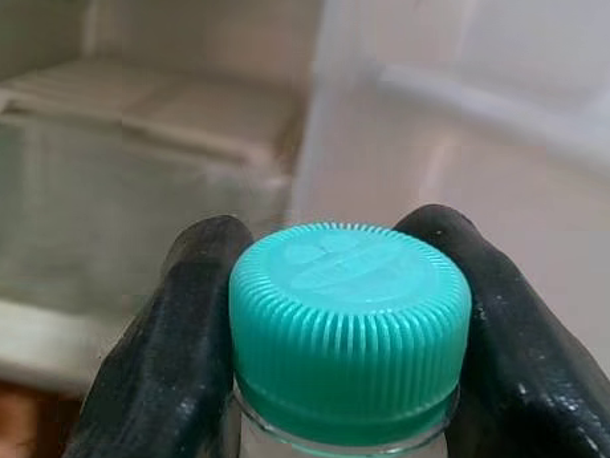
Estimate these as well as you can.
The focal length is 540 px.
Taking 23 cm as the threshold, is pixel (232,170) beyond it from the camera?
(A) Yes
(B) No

A

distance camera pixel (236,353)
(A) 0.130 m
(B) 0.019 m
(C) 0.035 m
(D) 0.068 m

D

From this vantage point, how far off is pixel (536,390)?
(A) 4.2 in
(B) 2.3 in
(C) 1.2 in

B

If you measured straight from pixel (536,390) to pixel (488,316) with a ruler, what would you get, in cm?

1.1 cm

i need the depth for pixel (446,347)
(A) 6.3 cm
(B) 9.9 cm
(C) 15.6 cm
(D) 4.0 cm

A

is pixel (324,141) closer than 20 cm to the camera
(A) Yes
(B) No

B

